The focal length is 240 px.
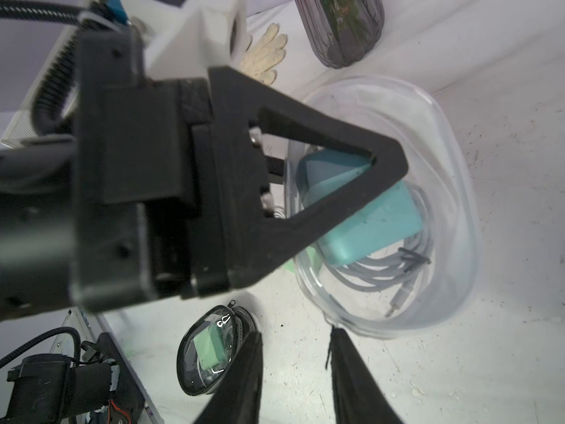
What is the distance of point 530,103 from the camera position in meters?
0.204

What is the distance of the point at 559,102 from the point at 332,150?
0.249 m

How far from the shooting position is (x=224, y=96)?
0.073m

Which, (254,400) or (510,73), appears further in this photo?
(510,73)

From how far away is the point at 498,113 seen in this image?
216 millimetres

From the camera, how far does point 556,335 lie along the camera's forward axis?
0.524 ft

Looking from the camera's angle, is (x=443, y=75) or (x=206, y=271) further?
(x=443, y=75)

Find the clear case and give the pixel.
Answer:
(462, 240)

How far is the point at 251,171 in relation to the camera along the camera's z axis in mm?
71

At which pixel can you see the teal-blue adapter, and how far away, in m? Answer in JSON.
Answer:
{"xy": [373, 224], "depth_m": 0.098}

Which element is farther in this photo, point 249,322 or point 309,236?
point 249,322

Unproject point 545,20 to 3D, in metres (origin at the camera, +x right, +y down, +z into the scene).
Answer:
(0.256, -0.173, 0.215)

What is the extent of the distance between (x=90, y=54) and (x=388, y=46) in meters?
0.359

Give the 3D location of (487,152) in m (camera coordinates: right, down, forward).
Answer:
(0.193, -0.052, 0.213)

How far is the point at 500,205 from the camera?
19.7 cm

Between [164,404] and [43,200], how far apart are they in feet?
1.305

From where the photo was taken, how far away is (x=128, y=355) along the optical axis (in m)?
0.436

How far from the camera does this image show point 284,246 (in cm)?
6.9

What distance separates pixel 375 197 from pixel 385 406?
5.9 cm
